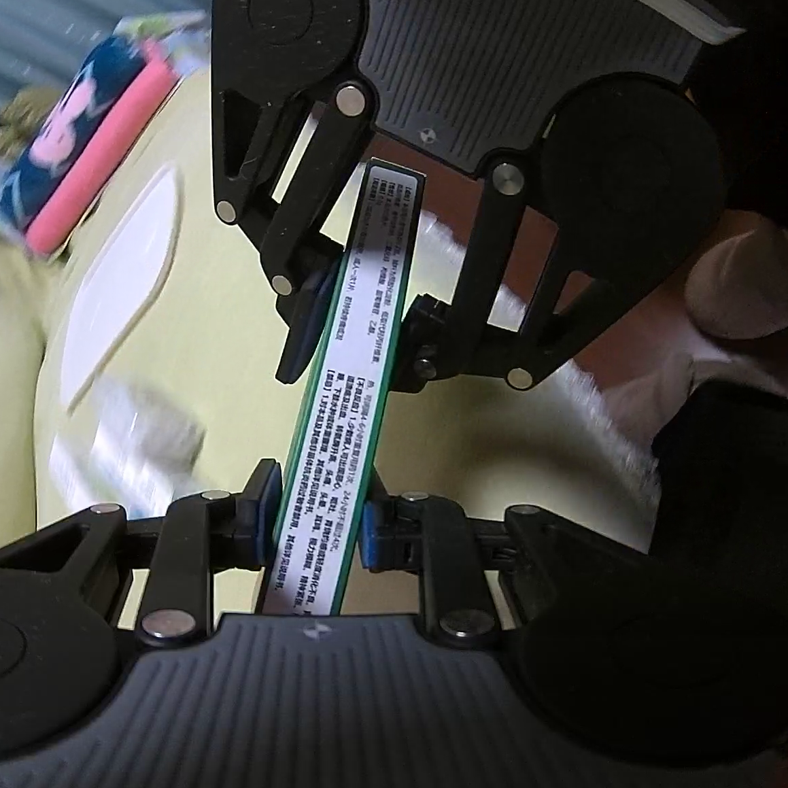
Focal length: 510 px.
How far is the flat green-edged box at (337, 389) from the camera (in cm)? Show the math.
Actual span: about 1.9 cm
Endpoints: (308, 383), (385, 401)
Span in the image = sqrt((385 - 308)^2 + (401 - 383)^2) = 79 px
Distance from the camera = focal length * actual span / span in the image = 510 * 1.9 / 79 = 12.3 cm
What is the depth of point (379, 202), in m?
0.138
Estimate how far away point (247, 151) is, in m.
0.127
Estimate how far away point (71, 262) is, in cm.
94.9
